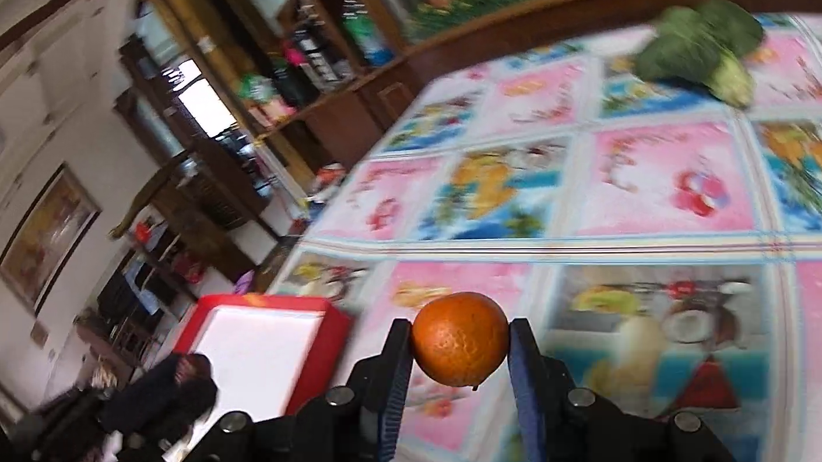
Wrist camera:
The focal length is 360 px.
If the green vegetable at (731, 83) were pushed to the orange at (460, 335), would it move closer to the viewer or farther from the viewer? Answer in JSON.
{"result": "closer"}
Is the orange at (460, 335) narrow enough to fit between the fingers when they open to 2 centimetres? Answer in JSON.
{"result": false}
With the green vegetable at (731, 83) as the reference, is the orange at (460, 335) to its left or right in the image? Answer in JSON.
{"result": "left"}
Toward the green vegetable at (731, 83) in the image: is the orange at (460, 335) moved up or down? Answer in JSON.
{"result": "up"}
